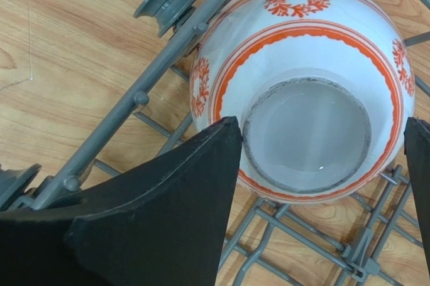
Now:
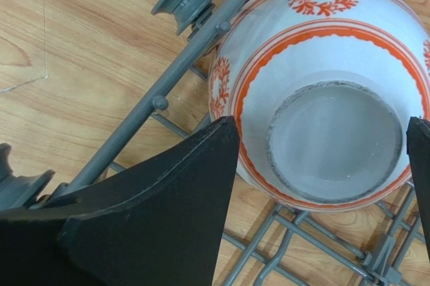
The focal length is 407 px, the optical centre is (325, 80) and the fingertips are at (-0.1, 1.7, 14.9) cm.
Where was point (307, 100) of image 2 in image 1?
[281, 96]
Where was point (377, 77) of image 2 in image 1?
[347, 73]
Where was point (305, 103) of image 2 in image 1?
[279, 99]
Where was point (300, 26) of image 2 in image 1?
[275, 26]
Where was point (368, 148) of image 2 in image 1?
[339, 141]
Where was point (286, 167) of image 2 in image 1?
[263, 160]
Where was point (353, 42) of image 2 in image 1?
[325, 42]
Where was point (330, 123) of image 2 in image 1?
[304, 117]
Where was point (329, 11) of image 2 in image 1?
[303, 13]
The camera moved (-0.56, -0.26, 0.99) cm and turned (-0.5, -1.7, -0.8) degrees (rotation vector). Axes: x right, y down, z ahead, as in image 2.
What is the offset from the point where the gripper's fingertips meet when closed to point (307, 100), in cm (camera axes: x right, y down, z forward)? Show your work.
In image 1: (281, 96)
Lens distortion: small
Corrected for the turn = (281, 96) rotated by (0.5, 1.7, 0.8) degrees = (293, 92)
Parallax in x = 293 - 307 = -14 px
Pixels from centre = 293 - 325 = -32 px
Depth = (focal length * move right - pixels from centre * move ahead) / parallax = (407 * (-0.56) - (-32) * 0.99) / (-14) = (-227.92 - (-31.68)) / (-14) = -196.24 / (-14) = 14.0 cm
Right of the camera = (x - centre x) * depth / focal length = (307 - 325) * 14.0 / 407 = -0.6 cm
Down from the camera = (y - centre y) * depth / focal length = (100 - 80) * 14.0 / 407 = 0.7 cm
Offset = (right, down, depth) - fingertips = (-0.6, 0.7, 14.0) - (-0.1, 1.7, 14.9) = (-0.5, -1.0, -0.9) cm
Would closing now pinch that exact spot? maybe
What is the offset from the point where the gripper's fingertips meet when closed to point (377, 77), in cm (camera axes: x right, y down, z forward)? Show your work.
In image 1: (347, 73)
Lens distortion: small
Corrected for the turn = (347, 73) rotated by (0.5, 1.7, 0.8) degrees = (359, 70)
Parallax in x = 359 - 377 = -18 px
Pixels from centre = 359 - 325 = 34 px
Depth = (focal length * move right - pixels from centre * move ahead) / parallax = (407 * (-0.56) - 34 * 0.99) / (-18) = (-227.92 - 33.66) / (-18) = -261.58 / (-18) = 14.5 cm
Right of the camera = (x - centre x) * depth / focal length = (377 - 325) * 14.5 / 407 = 1.9 cm
Down from the camera = (y - centre y) * depth / focal length = (77 - 80) * 14.5 / 407 = -0.1 cm
Offset = (right, down, depth) - fingertips = (1.9, -0.1, 14.5) - (-0.1, 1.7, 14.9) = (2.0, -1.8, -0.4) cm
Would closing now pinch that exact spot? maybe
